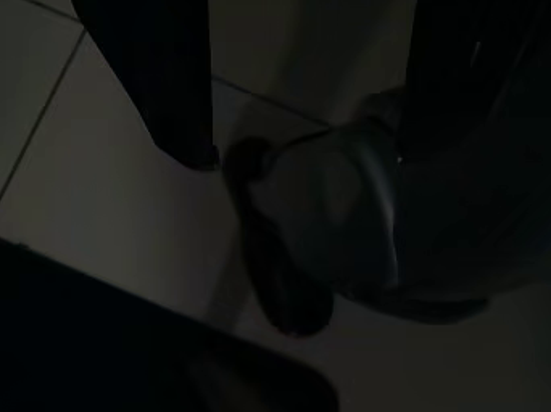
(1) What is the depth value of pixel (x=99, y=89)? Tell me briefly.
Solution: Its depth is about 0.638 m.
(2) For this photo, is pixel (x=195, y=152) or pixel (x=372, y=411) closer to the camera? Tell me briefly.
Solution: I'd say pixel (x=195, y=152).
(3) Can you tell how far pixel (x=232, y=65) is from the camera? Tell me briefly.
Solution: Estimated at 0.645 m.
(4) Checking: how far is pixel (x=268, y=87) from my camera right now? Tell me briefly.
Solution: Looks like 0.643 m.
